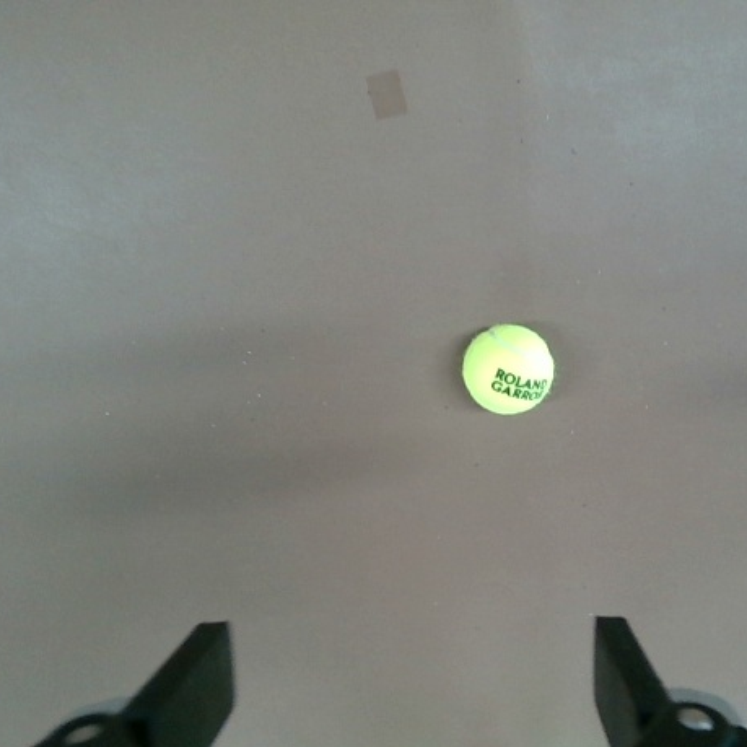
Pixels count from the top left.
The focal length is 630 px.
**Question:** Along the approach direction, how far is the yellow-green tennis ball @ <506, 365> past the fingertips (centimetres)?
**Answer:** The fingertips would come level with the yellow-green tennis ball @ <506, 365> after a forward move of 29.4 cm.

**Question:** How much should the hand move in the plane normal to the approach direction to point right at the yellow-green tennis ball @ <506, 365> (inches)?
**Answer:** The sideways and vertical offset from the gripper's axis to the yellow-green tennis ball @ <506, 365> is 1.8 in to the right and 2.4 in up.

